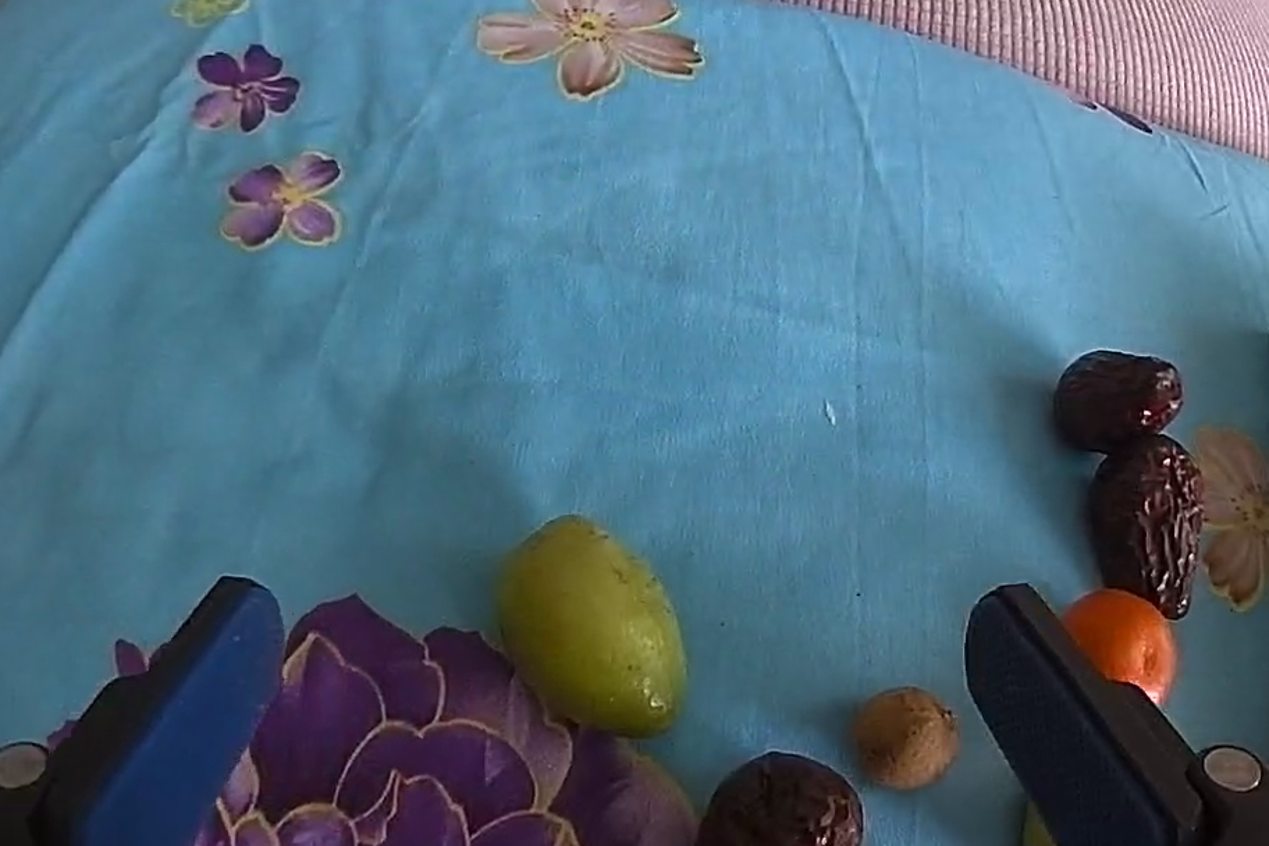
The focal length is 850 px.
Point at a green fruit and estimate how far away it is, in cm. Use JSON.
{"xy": [586, 622], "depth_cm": 17.0}
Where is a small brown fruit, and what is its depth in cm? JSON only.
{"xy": [902, 729], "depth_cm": 17.0}
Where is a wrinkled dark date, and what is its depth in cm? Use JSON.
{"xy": [1143, 503], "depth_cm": 20.8}
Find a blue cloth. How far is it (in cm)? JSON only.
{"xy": [308, 265], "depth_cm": 24.5}
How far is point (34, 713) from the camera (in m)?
0.16
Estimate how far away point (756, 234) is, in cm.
27.4
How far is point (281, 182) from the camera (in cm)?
26.0
